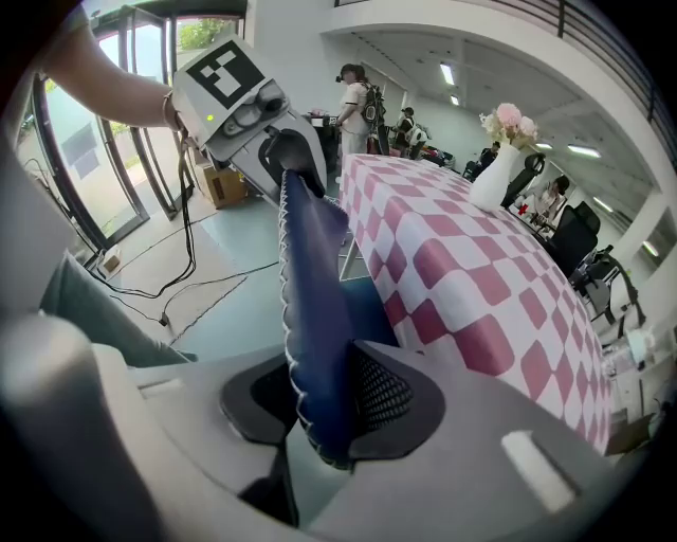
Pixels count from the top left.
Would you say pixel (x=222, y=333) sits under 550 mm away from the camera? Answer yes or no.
no
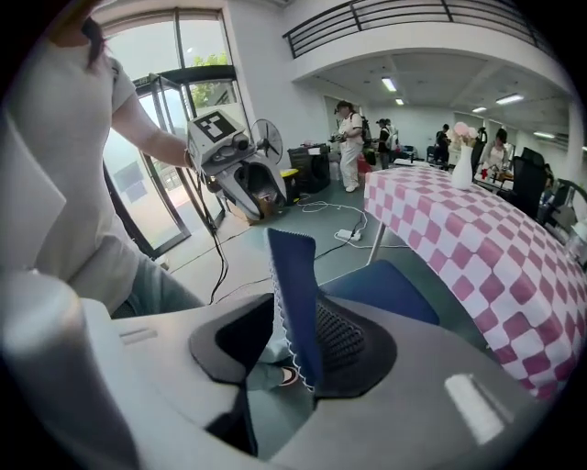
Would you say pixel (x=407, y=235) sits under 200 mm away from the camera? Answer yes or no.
no
